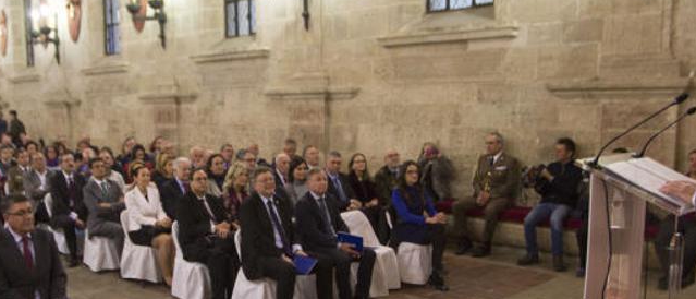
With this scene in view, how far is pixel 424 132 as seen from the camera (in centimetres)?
912

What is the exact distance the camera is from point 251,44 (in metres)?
11.1

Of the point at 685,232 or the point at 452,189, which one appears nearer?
the point at 685,232

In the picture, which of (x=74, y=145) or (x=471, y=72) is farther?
(x=74, y=145)

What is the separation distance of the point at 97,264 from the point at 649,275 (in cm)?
563

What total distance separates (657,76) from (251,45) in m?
5.94

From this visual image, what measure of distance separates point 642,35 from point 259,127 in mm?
5588

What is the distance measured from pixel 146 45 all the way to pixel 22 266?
9343 mm

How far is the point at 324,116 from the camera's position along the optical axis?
9.98 meters

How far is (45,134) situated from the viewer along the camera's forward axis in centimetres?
1590

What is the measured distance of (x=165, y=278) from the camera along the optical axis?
670cm

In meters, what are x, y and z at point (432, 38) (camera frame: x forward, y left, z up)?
(8.85, -1.00, 1.36)

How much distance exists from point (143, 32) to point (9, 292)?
9593 millimetres

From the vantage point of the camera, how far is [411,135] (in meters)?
9.23

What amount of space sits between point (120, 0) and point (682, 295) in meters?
11.0

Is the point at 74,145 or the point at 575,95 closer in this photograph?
the point at 575,95

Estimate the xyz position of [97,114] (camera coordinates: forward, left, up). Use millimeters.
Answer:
(14184, 5433, 784)

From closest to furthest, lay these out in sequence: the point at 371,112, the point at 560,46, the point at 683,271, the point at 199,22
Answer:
the point at 683,271, the point at 560,46, the point at 371,112, the point at 199,22

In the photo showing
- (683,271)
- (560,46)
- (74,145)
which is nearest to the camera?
(683,271)

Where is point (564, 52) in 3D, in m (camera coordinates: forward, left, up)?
(8.02, -2.29, 1.04)

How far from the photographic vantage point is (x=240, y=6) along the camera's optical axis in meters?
11.6

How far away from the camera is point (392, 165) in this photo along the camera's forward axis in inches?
320

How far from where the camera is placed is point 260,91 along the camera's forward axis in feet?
35.7
